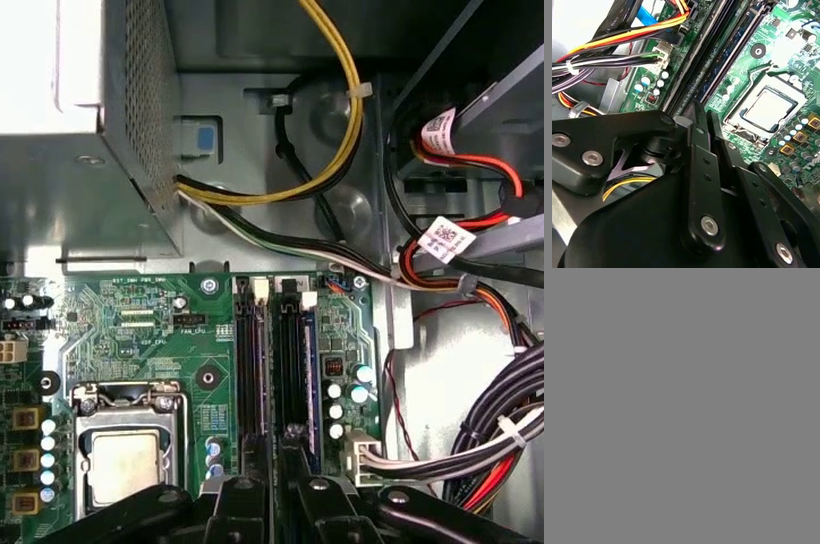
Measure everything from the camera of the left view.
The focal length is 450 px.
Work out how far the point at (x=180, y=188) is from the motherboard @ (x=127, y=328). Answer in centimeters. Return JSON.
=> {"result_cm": 7.1}
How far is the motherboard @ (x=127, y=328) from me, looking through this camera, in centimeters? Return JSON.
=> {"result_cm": 20.8}
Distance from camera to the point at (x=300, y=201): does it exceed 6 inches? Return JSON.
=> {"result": true}
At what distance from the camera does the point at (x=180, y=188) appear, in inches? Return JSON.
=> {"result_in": 8.1}
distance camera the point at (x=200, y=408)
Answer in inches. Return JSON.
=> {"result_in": 8.2}
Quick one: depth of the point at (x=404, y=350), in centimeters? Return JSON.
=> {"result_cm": 23.5}
